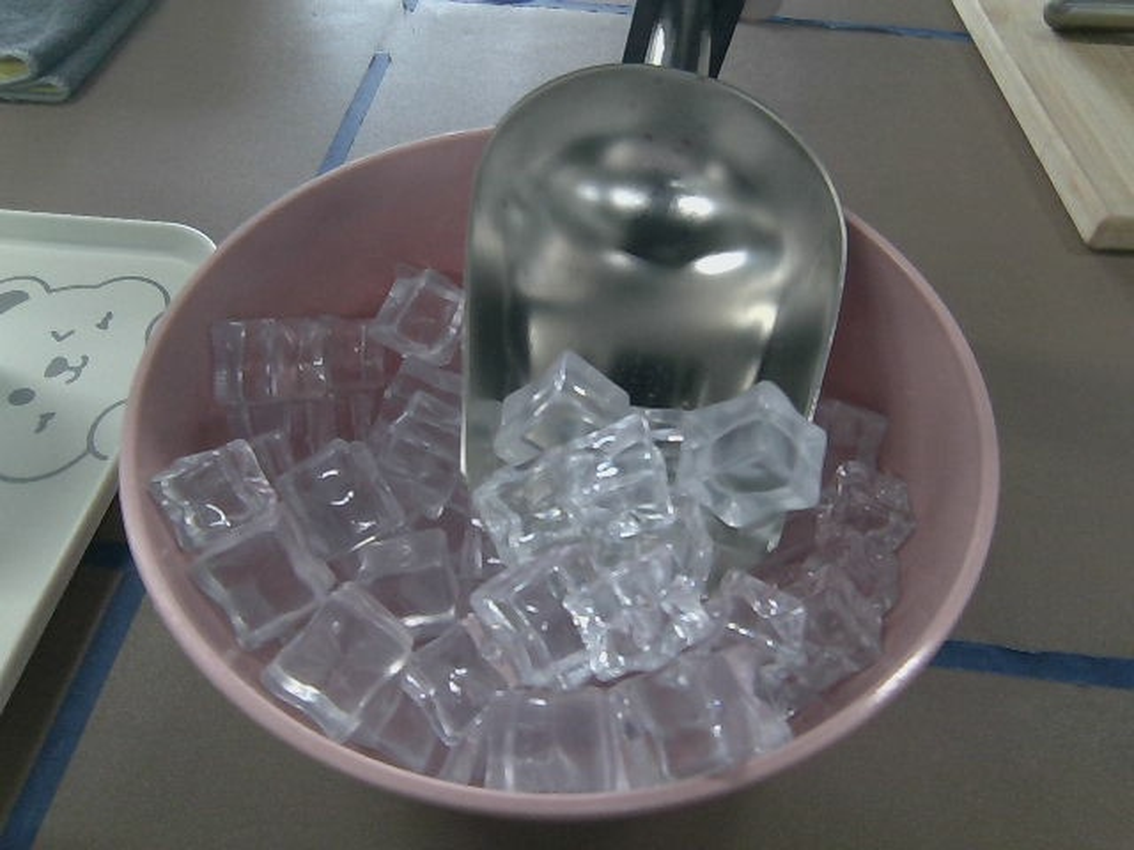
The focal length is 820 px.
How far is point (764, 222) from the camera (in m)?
0.23
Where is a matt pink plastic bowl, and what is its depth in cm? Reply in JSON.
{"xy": [321, 252], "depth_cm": 24.5}
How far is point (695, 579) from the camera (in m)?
0.19
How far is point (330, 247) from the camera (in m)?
0.25
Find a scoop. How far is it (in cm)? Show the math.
Position in the image: (660, 229)
Edge pixels: (468, 243), (844, 243)
Apparent size = 844 - 468 = 376 px
True size ~ 10.2 cm
Depth = focal length * true size / apparent size = 820 * 10.2 / 376 = 22.2 cm
